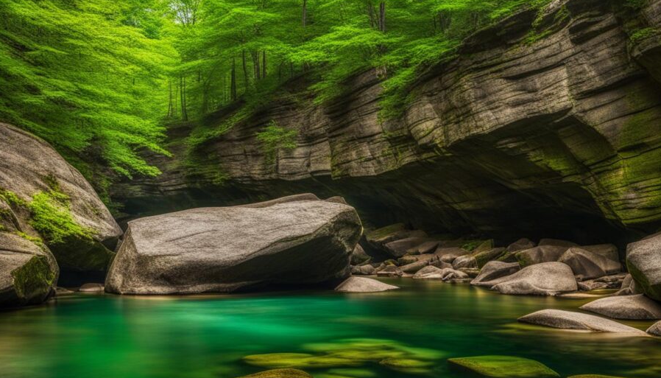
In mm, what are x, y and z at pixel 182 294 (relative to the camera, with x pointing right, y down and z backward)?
(-3181, 2268, -11207)

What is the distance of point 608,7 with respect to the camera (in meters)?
12.2

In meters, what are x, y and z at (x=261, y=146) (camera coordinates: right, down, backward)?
(-3.47, -2.15, -26.16)

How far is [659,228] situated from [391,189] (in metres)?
11.1

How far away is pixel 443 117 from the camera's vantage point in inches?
650

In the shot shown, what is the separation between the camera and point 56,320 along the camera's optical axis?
25.5ft

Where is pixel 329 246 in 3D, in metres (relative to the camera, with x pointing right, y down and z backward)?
(-0.03, 1.33, -12.04)

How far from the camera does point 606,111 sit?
12646mm

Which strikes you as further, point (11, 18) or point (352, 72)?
point (352, 72)

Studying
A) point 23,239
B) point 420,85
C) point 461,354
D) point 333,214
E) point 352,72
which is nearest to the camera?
point 461,354

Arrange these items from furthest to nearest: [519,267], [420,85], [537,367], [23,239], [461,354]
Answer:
[420,85]
[519,267]
[23,239]
[461,354]
[537,367]

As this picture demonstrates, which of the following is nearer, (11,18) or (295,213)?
(295,213)

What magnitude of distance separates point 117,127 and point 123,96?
96.2 inches

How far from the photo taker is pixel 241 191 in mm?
28074

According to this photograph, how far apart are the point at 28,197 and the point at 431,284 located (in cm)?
1013

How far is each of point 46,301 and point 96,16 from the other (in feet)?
31.1

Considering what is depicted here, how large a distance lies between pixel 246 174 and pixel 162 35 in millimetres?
11265

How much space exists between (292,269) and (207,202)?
19.9 m

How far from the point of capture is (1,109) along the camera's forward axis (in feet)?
44.9

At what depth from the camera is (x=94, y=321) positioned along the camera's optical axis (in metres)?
7.76

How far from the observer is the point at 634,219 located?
12.6 meters

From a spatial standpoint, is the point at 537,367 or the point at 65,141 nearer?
the point at 537,367

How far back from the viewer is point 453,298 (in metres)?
11.1
